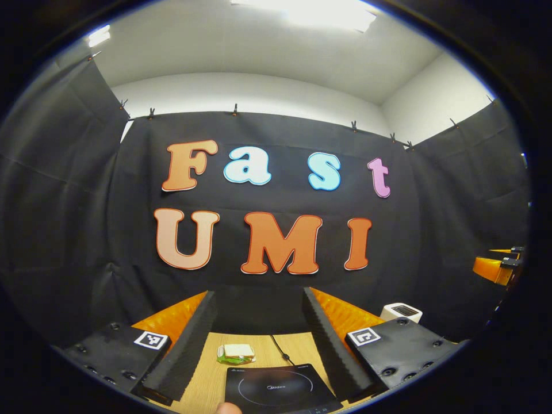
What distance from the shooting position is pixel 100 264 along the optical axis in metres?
0.460

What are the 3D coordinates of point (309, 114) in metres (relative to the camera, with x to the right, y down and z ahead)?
(0.361, -1.042, 1.614)

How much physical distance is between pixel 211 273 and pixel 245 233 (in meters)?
0.244

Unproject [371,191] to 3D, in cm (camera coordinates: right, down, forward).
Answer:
(53.8, -9.5, 92.7)

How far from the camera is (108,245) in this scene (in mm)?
537

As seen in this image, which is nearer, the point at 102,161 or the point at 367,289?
the point at 102,161

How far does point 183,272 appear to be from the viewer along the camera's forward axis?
66.9 centimetres

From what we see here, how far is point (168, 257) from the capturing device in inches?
26.08

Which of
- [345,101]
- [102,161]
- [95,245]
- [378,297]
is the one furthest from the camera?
[345,101]

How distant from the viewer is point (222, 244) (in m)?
0.726

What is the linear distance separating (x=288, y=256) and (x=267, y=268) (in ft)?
0.354

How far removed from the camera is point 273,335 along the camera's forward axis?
63.6cm

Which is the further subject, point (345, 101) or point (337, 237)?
point (345, 101)

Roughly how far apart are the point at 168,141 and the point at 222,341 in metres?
1.142

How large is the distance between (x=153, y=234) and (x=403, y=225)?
1323 millimetres

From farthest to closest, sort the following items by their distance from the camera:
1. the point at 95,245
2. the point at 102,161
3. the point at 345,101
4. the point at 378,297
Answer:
the point at 345,101 > the point at 378,297 > the point at 102,161 > the point at 95,245

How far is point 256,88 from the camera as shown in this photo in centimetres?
159.3

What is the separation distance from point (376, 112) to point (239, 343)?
288.1 centimetres

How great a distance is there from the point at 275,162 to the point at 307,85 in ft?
5.686

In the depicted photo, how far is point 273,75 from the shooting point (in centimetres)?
183.6

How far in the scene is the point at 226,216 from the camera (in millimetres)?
759

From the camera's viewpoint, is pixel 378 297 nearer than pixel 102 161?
No

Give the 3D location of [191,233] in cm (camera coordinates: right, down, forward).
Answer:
(-35.4, 13.0, 71.1)
